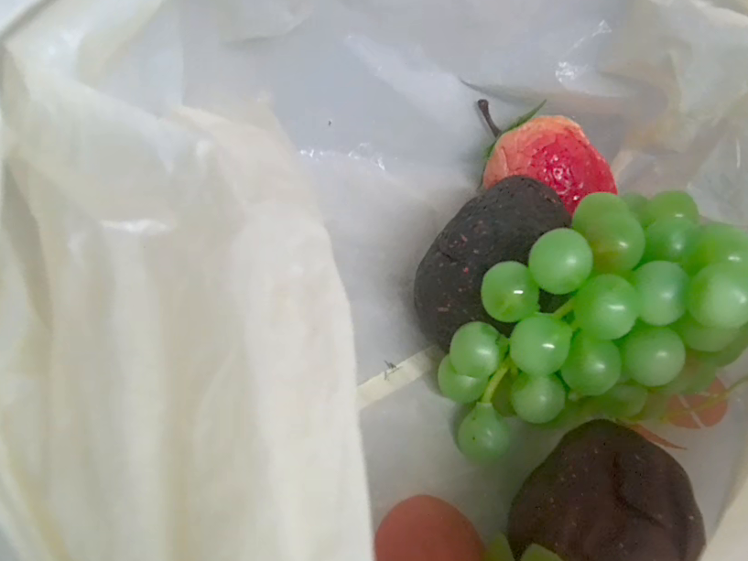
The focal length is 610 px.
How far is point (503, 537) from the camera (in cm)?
20.3
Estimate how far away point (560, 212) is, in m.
0.23
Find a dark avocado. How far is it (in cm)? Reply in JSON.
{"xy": [475, 260], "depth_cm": 21.5}
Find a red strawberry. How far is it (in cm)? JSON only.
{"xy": [551, 153], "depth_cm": 25.7}
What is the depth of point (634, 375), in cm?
19.2
